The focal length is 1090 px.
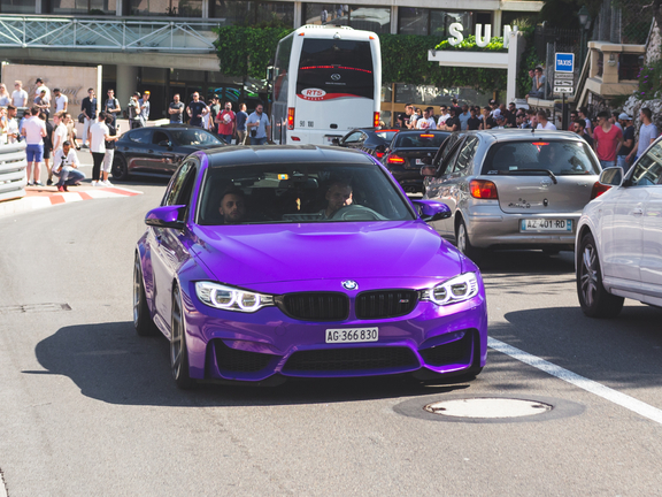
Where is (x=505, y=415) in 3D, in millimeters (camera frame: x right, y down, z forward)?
(976, 938, 6148)

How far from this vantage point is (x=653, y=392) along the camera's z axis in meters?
6.72

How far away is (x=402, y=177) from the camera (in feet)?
72.0

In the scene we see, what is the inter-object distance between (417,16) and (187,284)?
5799 centimetres

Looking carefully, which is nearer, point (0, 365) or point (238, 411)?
point (238, 411)

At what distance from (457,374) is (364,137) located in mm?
18478

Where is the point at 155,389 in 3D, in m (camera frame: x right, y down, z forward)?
(-1.11, 0.89, 6.90)

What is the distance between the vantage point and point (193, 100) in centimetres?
4051

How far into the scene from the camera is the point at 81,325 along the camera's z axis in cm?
937

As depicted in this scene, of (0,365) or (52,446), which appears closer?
(52,446)

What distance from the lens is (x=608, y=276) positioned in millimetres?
9364

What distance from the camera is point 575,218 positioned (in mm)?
12705

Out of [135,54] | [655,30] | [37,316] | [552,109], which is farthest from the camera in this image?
[135,54]

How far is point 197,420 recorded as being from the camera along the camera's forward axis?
6.11 metres

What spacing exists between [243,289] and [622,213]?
4.07 m

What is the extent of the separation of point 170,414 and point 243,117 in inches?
1311

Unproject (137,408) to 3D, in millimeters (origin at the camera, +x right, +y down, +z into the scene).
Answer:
(-1137, 941, 6409)

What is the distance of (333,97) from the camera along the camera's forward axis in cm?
3066

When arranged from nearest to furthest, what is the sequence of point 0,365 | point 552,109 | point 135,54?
point 0,365, point 552,109, point 135,54

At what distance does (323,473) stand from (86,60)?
5746 centimetres

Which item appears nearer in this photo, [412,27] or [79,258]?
[79,258]

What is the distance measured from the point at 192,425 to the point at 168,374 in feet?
4.52

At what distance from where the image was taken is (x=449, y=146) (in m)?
14.7
